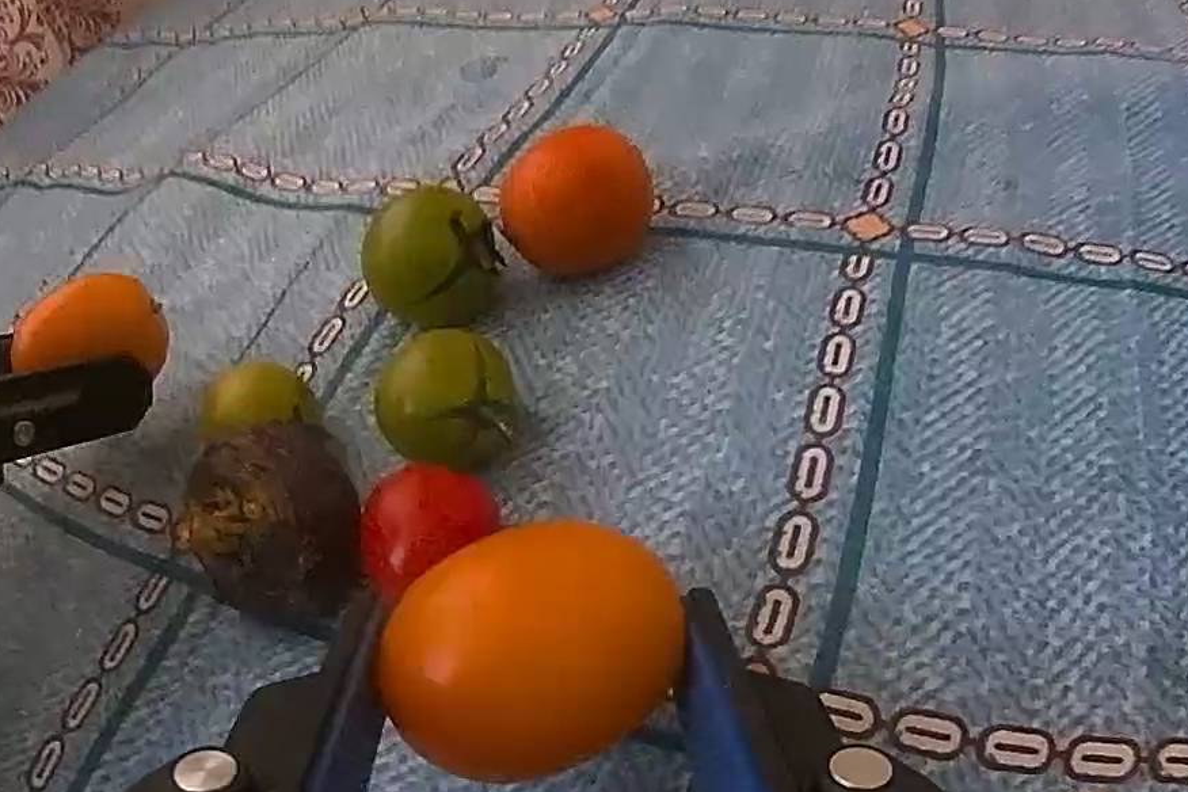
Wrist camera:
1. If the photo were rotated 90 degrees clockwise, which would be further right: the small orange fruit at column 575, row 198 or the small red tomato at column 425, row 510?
the small orange fruit
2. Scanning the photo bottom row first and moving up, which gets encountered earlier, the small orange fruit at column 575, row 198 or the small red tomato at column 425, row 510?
the small red tomato
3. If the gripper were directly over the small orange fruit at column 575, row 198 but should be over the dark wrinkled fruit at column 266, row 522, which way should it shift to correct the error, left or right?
left
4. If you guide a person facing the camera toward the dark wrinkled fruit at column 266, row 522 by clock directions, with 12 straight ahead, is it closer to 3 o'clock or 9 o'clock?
3 o'clock
